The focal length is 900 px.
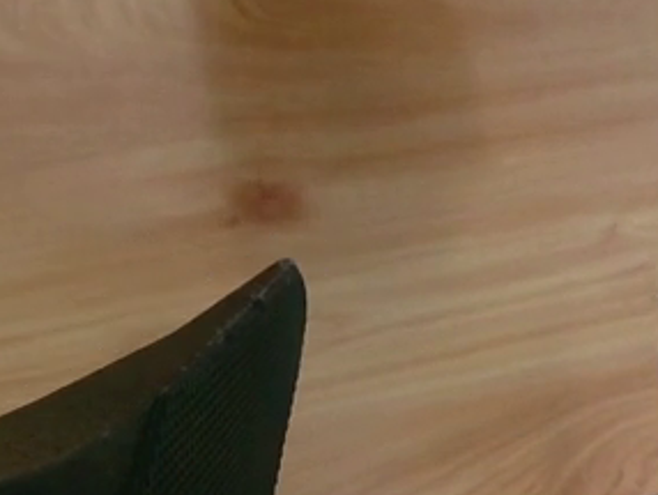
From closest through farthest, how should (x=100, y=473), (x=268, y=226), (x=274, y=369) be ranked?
(x=100, y=473) → (x=274, y=369) → (x=268, y=226)

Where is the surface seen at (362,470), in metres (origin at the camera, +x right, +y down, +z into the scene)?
(0.010, 0.059, 0.245)

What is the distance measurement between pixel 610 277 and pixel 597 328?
15 mm

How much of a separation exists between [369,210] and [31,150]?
0.240ft

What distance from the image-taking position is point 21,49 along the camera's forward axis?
0.192 m

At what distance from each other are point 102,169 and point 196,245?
0.087 feet

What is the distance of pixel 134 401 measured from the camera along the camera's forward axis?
96mm

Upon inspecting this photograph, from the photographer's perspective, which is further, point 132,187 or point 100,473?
point 132,187

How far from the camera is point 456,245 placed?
213mm

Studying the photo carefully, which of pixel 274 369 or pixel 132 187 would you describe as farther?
pixel 132 187

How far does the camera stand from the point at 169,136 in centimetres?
20.0

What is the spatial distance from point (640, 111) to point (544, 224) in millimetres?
35

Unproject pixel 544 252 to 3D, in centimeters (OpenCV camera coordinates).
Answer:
(5.2, 0.1, 21.4)

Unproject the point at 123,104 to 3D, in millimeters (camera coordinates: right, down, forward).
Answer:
(-43, -30, 197)

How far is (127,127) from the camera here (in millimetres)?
199

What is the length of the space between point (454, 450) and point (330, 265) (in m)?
0.065

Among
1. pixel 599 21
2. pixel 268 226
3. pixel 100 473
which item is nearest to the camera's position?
pixel 100 473

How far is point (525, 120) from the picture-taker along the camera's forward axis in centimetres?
19.9

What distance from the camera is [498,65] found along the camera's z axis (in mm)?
192

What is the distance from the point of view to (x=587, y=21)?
0.614 ft

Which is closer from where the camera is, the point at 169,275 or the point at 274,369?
the point at 274,369

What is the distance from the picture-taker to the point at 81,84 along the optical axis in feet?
0.639

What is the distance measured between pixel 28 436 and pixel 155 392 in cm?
1.4
